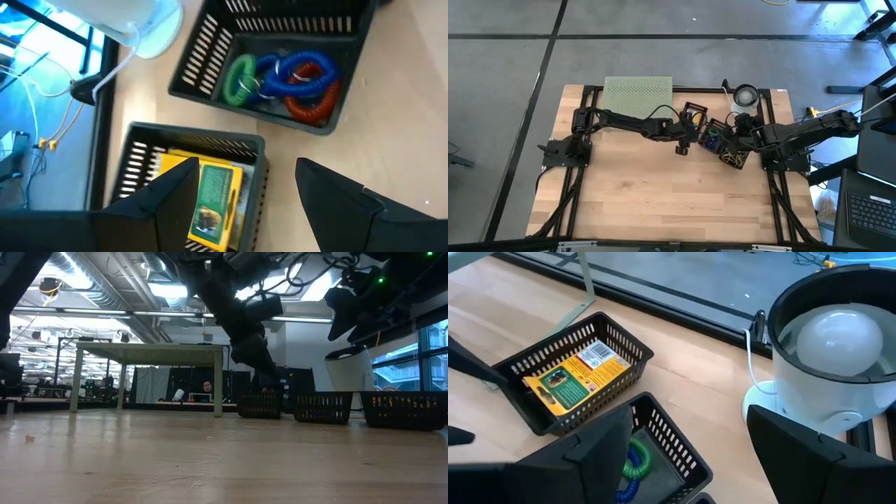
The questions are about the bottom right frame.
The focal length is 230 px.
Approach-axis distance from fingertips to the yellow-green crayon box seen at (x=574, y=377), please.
The yellow-green crayon box seen at (x=574, y=377): 7.0 inches.

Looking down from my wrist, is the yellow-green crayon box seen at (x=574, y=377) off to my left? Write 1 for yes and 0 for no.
1

